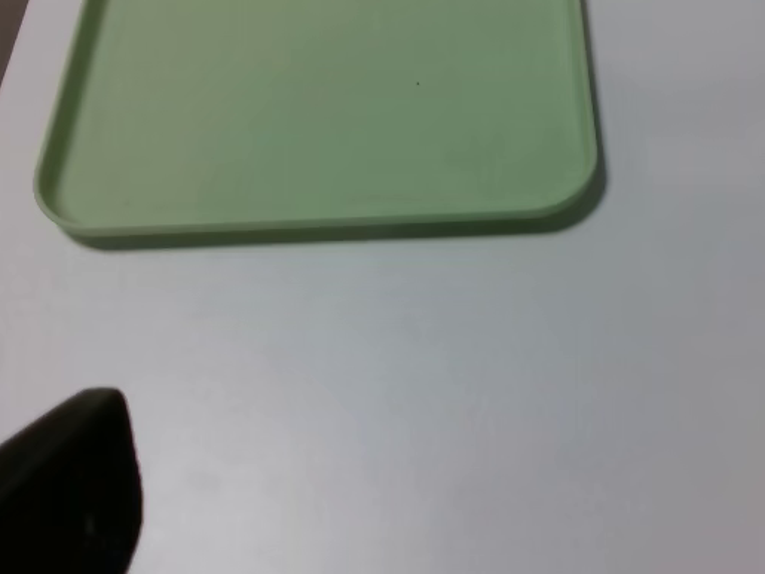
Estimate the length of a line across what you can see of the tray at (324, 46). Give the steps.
True span ≈ 25.6 cm
Edge pixels: (72, 52), (586, 52)
Apparent span = 586 - 72 = 514 px
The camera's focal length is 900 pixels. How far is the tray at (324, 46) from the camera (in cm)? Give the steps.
Distance = focal length · true span / apparent span = 900 · 25.6 / 514 = 44.8 cm
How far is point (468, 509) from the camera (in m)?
0.331
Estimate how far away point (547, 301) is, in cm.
37.4
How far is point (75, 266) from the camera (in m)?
0.396
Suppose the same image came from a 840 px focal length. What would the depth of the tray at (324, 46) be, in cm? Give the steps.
Distance = focal length · true span / apparent span = 840 · 25.6 / 514 = 41.8 cm
